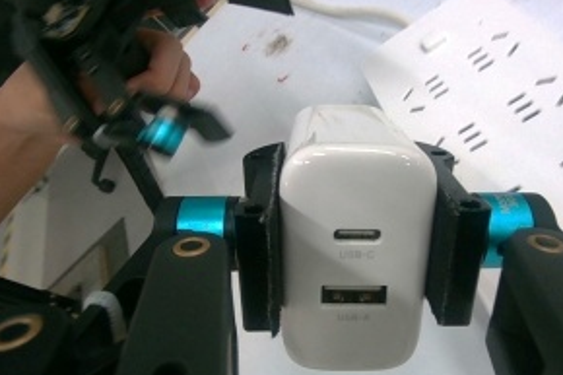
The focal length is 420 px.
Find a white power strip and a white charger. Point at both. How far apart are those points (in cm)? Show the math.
White power strip: at (486, 90), depth ≈ 20.5 cm
White charger: at (358, 179), depth ≈ 8.8 cm
Difference across the image ≈ 9.1 cm
Depth difference = 20.5 - 8.8 = 11.7 cm
Total distance = √(difference across the image² + depth difference²) = √(9.1² + 11.7²) = 14.8 cm
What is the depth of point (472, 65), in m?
0.22
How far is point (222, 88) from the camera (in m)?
0.42
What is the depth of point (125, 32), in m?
0.22
